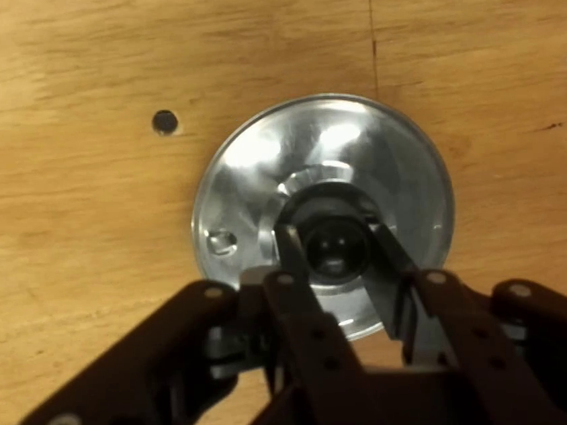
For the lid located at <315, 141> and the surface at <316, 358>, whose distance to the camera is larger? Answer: the lid located at <315, 141>
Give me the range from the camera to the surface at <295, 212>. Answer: around 17 cm
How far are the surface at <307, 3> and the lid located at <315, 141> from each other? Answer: around 5 cm
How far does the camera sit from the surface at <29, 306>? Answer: around 19 cm
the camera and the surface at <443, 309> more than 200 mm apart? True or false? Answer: false
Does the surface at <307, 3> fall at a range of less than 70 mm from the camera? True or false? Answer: false
